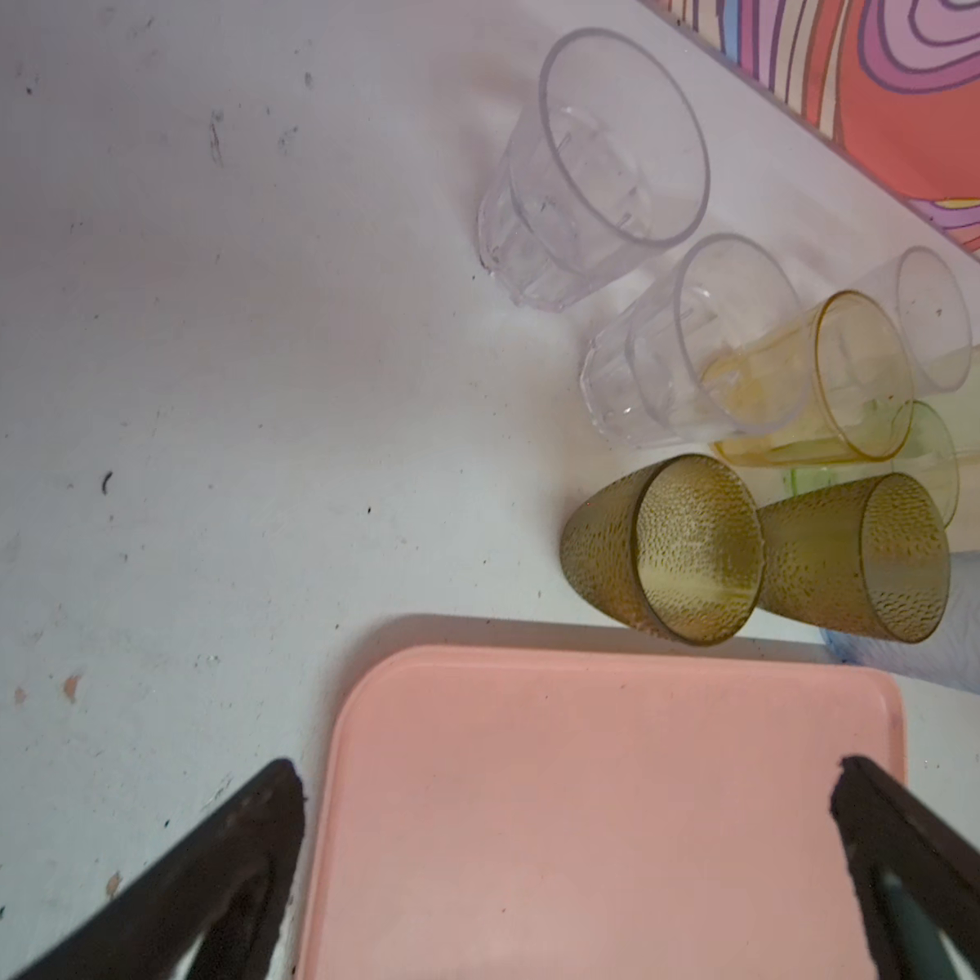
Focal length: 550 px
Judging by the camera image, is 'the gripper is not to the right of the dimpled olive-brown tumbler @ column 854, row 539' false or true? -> true
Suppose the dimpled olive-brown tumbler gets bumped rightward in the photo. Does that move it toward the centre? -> no
